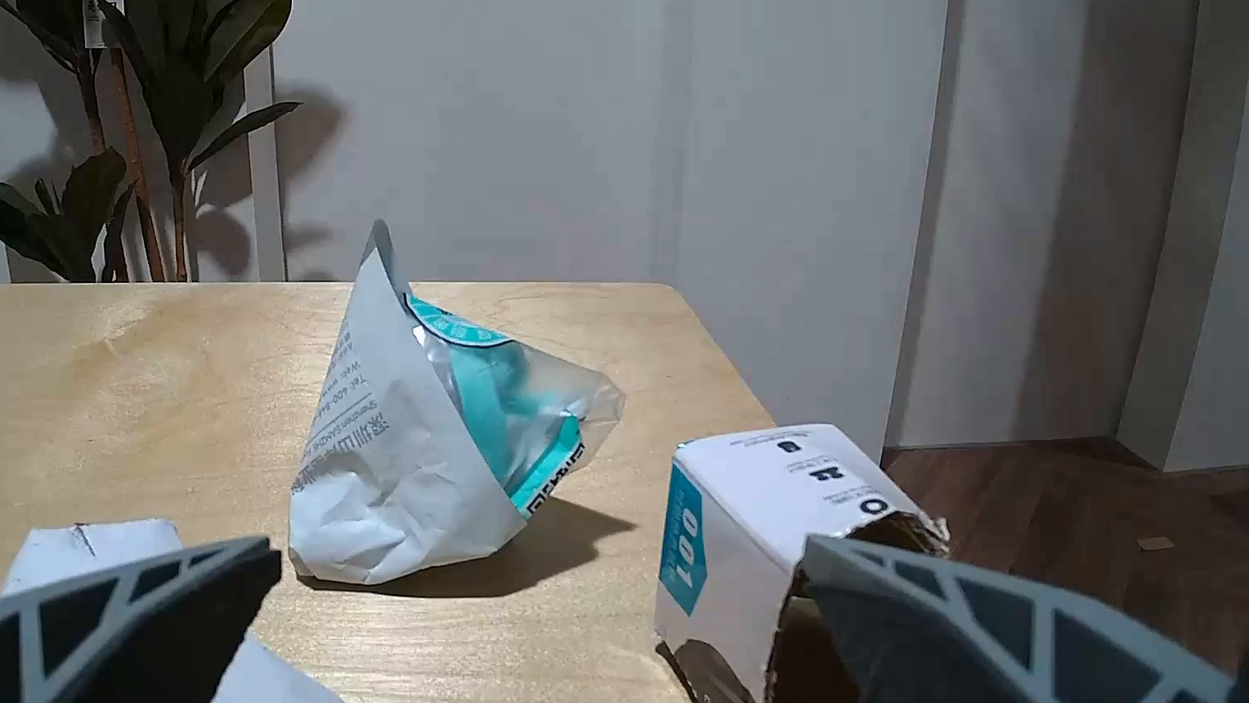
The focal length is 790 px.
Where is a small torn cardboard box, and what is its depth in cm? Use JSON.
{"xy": [754, 495], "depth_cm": 16.3}
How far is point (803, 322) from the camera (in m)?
1.60
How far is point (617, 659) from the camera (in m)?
0.20
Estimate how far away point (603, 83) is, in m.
1.60
